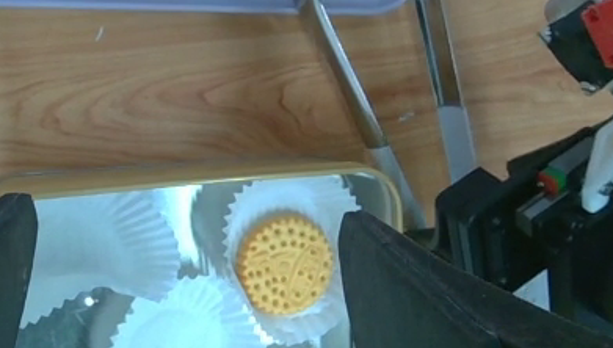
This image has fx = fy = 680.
<question>Find the depth of the point at [579, 226]. A rough figure will do. Say it as you would aloud.</question>
<answer>twenty-four centimetres</answer>
<question>Find the depth of the metal tin at [170, 177]. A rough figure will do. Say it as you would aloud.</question>
<answer>twenty-seven centimetres</answer>
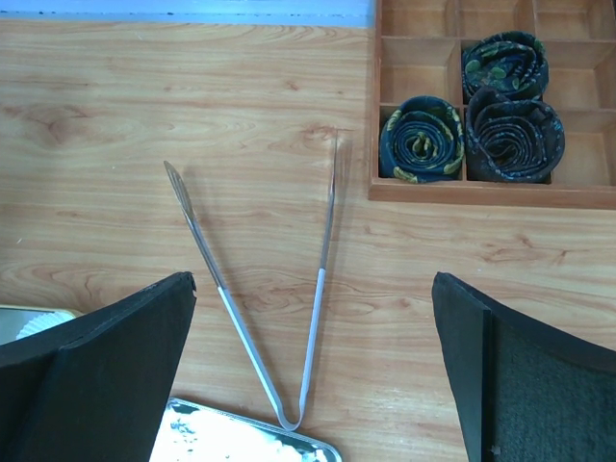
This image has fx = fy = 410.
<question>Find the depth of the wooden compartment box at [540, 195]. A rough figure will do. Say it as you would aloud.</question>
<answer>thirty-nine centimetres</answer>
<question>Find the depth of the point at [273, 127]. A rough figure will do. Say it as you would aloud.</question>
<answer>forty-seven centimetres</answer>
